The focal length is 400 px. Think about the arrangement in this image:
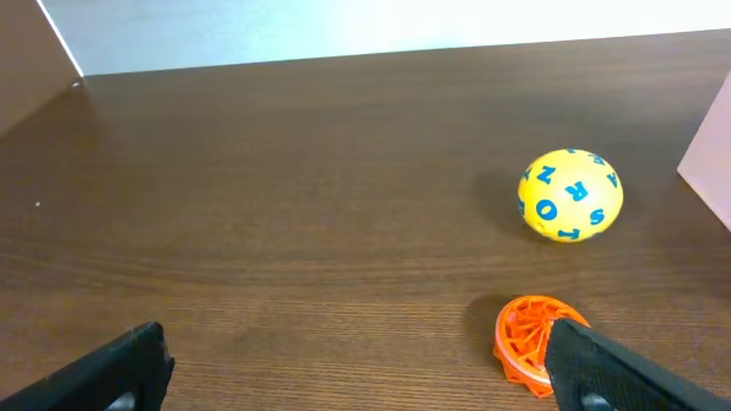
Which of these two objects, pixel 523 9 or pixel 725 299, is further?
pixel 523 9

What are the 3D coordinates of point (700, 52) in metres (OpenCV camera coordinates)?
(0.414, -0.189, 0.487)

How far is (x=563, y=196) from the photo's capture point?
0.841 feet

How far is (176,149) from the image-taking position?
1.469 ft

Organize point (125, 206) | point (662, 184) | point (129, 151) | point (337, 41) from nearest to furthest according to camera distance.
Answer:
1. point (662, 184)
2. point (125, 206)
3. point (129, 151)
4. point (337, 41)

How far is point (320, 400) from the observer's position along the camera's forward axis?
227mm

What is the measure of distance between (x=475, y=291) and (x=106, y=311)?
267 millimetres

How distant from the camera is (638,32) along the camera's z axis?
53.8 cm

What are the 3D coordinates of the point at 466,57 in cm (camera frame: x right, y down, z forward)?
(13.9, -20.4, 54.5)

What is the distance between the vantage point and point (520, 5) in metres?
0.529

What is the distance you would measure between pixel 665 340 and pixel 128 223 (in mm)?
416

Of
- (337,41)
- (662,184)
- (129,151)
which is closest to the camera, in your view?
(662,184)

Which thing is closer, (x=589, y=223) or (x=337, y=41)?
(x=589, y=223)

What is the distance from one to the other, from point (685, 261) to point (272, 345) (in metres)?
0.281

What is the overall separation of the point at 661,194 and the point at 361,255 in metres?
0.245

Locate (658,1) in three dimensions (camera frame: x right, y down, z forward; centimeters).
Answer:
(38.0, -26.5, 51.2)

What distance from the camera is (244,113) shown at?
0.492 metres

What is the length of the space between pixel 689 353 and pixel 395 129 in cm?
30.4

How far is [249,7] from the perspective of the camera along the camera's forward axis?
1.840ft

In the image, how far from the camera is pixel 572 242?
29.1cm

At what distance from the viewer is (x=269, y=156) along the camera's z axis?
41.7cm

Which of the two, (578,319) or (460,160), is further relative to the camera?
(460,160)

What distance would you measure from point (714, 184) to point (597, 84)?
201 mm
